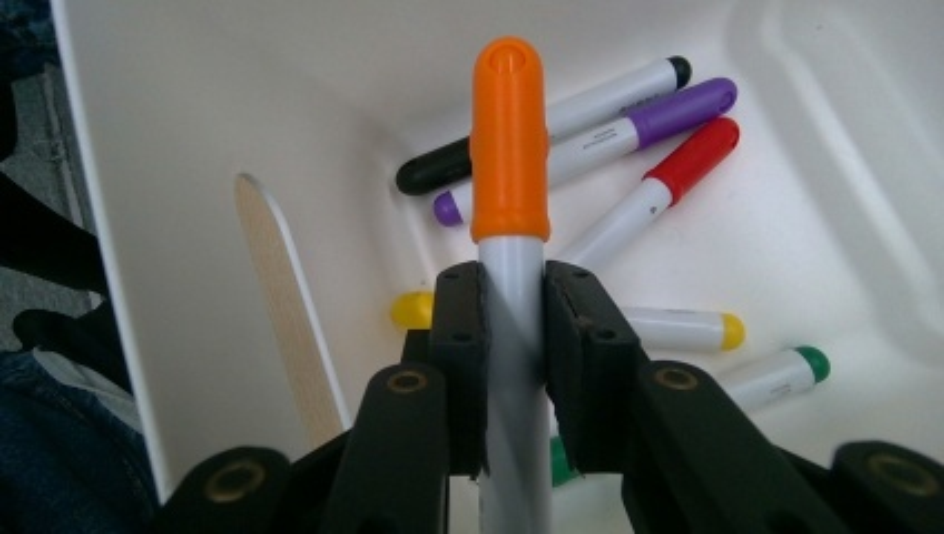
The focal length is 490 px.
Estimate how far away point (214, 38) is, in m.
0.113
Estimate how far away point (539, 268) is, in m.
0.101
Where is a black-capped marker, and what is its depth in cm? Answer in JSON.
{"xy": [430, 170], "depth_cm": 20.1}
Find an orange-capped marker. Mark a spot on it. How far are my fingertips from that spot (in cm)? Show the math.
Where the fingertips would meet: pixel (509, 295), depth ≈ 11.2 cm
Orange-capped marker: pixel (510, 143), depth ≈ 10.2 cm
Forward = object depth - fingertip depth = 10.2 - 11.2 = -1.0 cm
Right of the fingertips ≈ 0.0 cm
Down from the fingertips ≈ -3.3 cm
Distance = √(forward² + right² + down²) = √((-1.0)² + 0.0² + (-3.3)²) = 3.4 cm
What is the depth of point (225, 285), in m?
0.093
